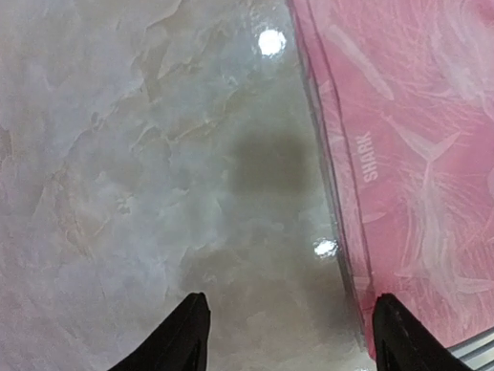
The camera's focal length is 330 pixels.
- gripper-frame offset to the pink garment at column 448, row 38 (centimeters)? Reply in plain English.
- The fingertips need to go 9.0 centimeters right, 7.2 centimeters up and 11.4 centimeters forward.
